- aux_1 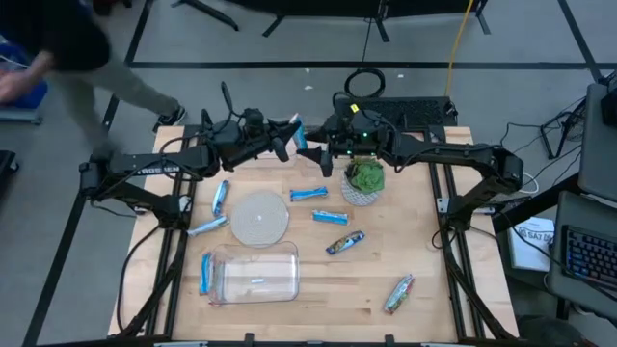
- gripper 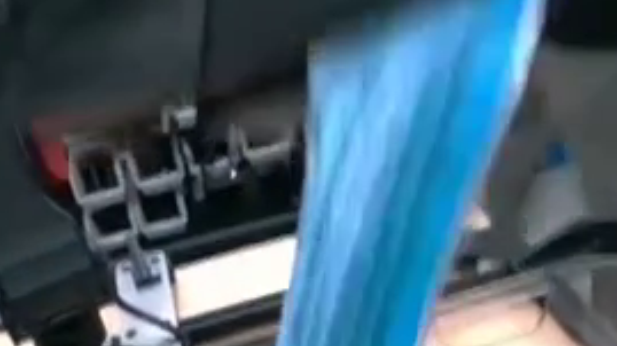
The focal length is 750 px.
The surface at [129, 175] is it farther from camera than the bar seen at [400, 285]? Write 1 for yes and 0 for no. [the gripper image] 1
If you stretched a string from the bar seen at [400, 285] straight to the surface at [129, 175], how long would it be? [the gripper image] Approximately 216.0 centimetres
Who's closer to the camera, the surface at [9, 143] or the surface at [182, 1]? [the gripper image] The surface at [182, 1]
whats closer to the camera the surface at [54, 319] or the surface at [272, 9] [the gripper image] The surface at [272, 9]
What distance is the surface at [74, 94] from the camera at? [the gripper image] Approximately 10.6 centimetres
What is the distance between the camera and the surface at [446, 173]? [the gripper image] Approximately 8.5 centimetres
